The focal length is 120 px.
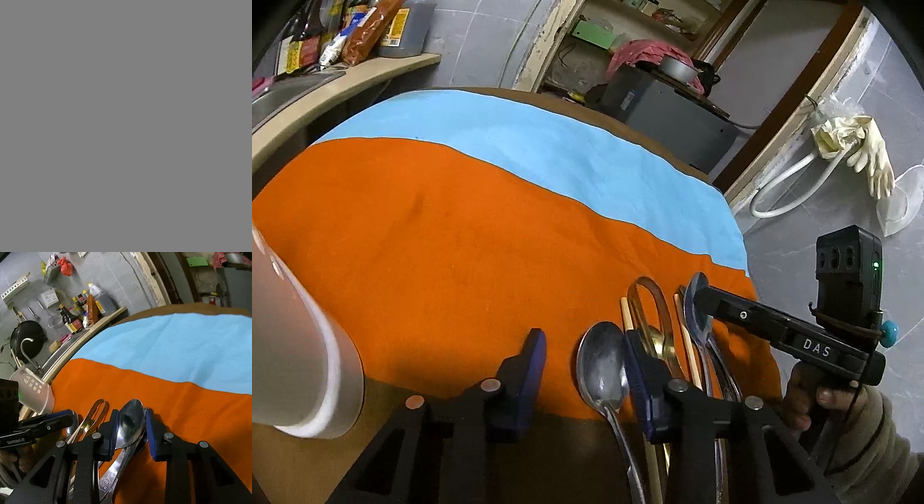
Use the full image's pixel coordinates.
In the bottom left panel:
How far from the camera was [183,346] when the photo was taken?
0.494 ft

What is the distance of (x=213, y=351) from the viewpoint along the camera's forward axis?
118 millimetres

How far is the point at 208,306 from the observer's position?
17.0 centimetres

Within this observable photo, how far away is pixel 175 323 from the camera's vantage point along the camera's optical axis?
18.5 centimetres

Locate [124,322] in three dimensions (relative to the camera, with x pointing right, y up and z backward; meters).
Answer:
(-0.006, 0.159, -0.319)

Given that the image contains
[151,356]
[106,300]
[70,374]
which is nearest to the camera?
[151,356]

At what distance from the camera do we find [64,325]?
2.804 feet

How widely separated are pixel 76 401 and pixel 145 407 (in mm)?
137

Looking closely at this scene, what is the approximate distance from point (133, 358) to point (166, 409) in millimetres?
107

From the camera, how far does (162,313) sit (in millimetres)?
231

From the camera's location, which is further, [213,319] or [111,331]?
[111,331]

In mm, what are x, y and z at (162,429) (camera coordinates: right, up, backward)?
(28, -40, -84)

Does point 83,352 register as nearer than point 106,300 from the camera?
Yes

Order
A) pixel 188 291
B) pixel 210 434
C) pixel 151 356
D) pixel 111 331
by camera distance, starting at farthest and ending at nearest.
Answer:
pixel 188 291 > pixel 111 331 > pixel 151 356 > pixel 210 434

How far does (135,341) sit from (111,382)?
9.6cm

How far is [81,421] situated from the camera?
0.540 feet

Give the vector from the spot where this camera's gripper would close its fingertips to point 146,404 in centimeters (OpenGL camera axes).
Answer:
(1.8, 1.2, -0.4)

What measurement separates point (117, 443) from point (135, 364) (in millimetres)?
117

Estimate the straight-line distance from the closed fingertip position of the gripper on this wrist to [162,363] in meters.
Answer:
0.079

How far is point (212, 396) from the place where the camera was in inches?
3.71

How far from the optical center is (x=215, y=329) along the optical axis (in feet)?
0.428

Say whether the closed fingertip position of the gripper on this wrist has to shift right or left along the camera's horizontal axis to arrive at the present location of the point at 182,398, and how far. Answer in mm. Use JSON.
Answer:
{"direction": "right", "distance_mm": 52}

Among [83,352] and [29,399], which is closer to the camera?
[29,399]

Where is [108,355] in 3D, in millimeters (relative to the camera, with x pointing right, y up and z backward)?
(-36, 46, -241)

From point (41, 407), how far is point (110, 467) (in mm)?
221

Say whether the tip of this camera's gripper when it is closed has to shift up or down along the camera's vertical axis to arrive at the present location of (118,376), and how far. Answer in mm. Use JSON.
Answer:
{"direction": "up", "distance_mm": 44}

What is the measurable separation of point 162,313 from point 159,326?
54 millimetres
